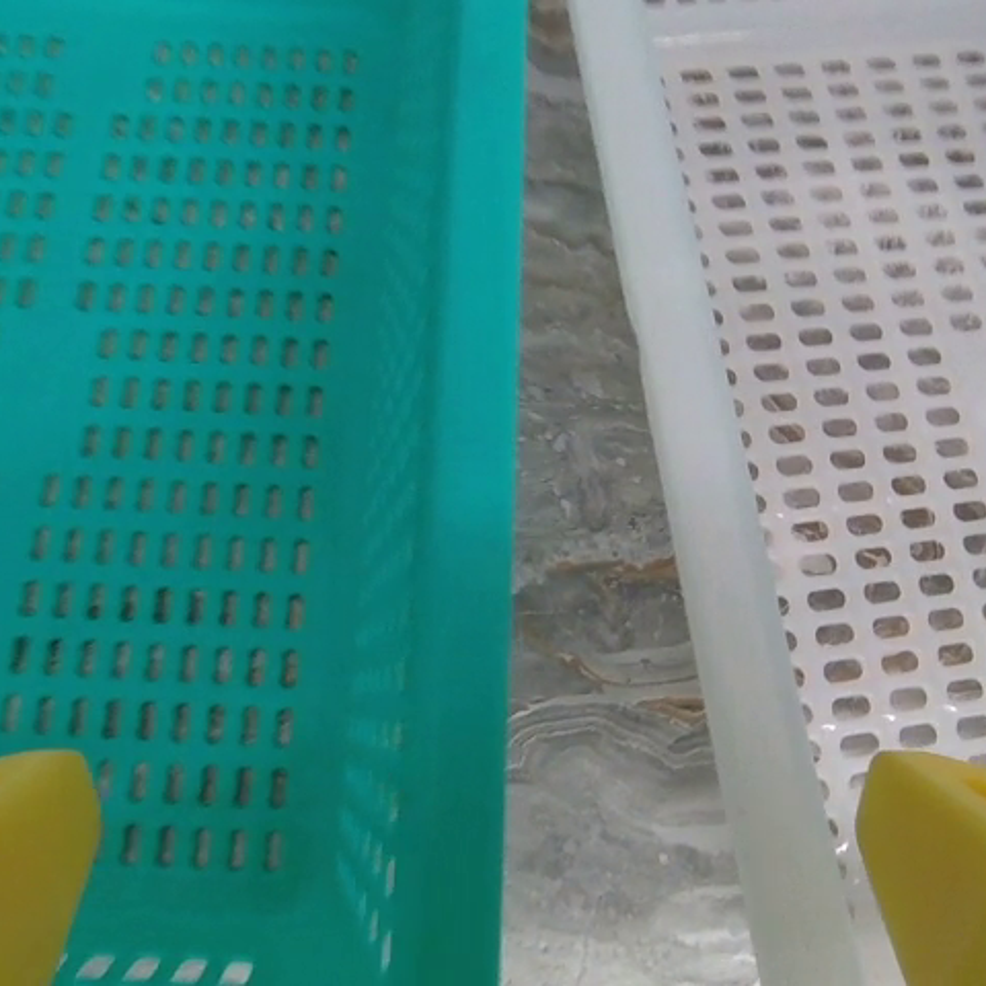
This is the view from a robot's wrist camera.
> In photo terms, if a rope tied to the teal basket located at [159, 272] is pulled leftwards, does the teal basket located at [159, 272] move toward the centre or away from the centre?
Away from the centre
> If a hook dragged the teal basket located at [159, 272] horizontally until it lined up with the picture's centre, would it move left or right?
Right
